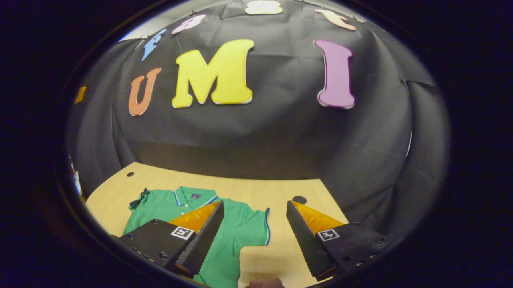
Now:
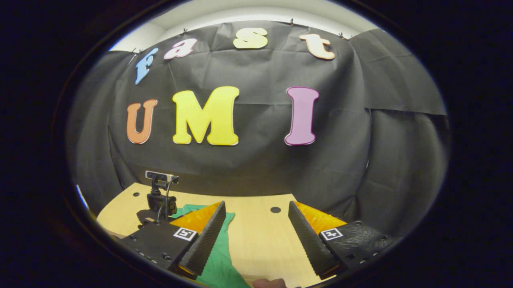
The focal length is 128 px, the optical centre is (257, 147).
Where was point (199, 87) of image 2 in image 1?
[206, 45]
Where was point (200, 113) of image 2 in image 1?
[205, 69]
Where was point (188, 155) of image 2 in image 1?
[189, 120]
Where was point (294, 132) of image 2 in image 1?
[329, 89]
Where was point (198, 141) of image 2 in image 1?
[201, 100]
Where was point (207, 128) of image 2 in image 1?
[213, 84]
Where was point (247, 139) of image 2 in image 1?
[265, 95]
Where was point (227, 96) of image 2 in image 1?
[238, 48]
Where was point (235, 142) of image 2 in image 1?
[249, 99]
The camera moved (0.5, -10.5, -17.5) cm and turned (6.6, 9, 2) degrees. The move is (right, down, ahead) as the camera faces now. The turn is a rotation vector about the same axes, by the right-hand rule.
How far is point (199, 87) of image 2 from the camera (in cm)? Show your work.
Match in image 1: (206, 45)
Lens distortion: too large to triangulate
Estimated depth ≈ 53.0 cm
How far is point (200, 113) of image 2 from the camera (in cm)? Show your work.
Match in image 1: (205, 69)
Lens distortion: too large to triangulate
Estimated depth ≈ 55.0 cm
